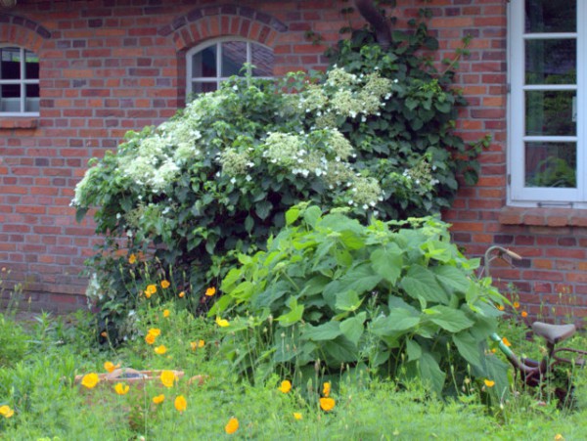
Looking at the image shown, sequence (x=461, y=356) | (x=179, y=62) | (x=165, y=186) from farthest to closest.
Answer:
(x=179, y=62), (x=165, y=186), (x=461, y=356)

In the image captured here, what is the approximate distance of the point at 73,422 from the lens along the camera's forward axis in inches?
164

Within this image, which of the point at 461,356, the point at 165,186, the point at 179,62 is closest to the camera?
the point at 461,356

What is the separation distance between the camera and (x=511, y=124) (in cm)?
776

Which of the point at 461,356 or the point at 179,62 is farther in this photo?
the point at 179,62

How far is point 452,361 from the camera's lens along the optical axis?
15.9 ft

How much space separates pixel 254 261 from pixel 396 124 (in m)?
2.48

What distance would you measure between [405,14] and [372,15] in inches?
15.9

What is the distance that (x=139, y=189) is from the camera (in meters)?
7.11

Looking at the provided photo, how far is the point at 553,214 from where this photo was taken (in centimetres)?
743

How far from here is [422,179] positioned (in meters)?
7.33

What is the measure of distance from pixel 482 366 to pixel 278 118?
10.5ft

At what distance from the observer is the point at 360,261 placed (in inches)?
196

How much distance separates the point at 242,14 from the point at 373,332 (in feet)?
14.8

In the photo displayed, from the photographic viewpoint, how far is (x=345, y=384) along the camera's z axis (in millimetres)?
4445

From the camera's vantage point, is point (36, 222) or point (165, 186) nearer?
point (165, 186)

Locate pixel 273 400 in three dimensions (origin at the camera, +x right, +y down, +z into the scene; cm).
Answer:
(-8, 73, 418)

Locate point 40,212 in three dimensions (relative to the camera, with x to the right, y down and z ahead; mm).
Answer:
(-2297, -71, 9344)

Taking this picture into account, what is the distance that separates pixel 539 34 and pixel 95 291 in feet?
12.4

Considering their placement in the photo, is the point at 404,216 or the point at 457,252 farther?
the point at 404,216

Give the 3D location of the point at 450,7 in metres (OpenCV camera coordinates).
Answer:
(1.18, -1.61, 7.76)

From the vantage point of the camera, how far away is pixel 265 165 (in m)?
6.75

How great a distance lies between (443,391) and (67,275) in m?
5.22
